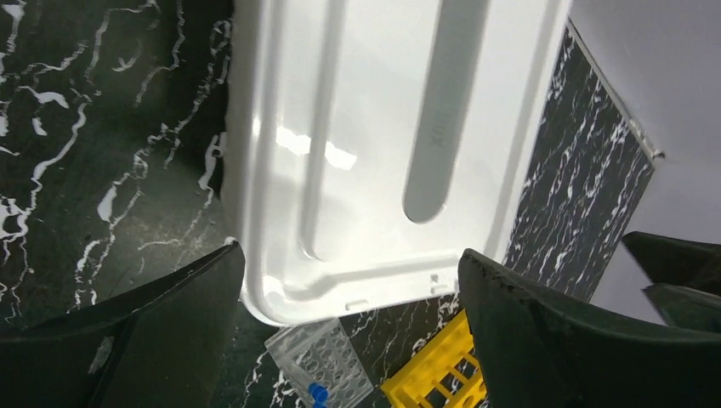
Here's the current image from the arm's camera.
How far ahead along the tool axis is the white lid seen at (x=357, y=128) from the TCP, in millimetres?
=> 66 millimetres
